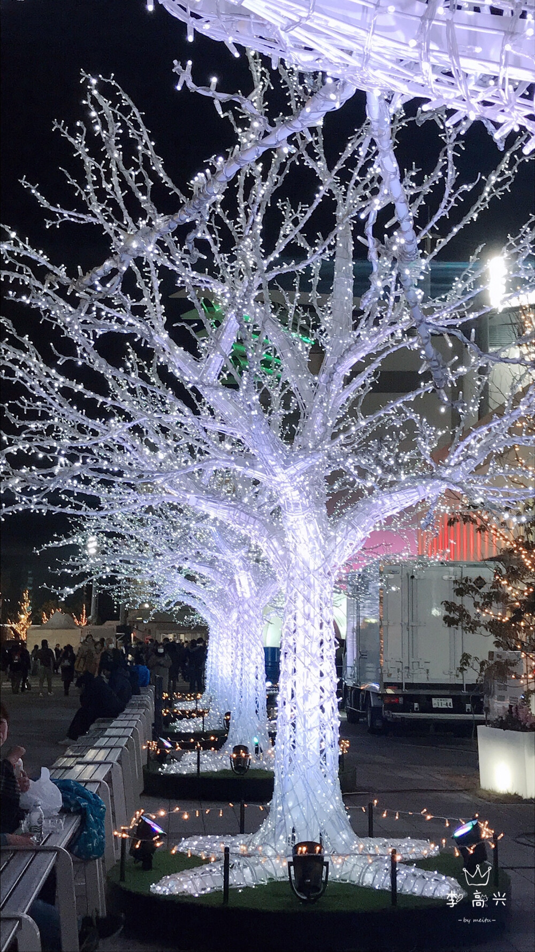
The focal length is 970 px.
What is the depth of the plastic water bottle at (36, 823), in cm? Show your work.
Endpoints: (36, 802), (36, 843)
Real size ~ 24.5 cm
Apparent size = 843 - 802 = 41 px
Depth = focal length * real size / apparent size = 970 * 24.5 / 41 = 579.6 cm
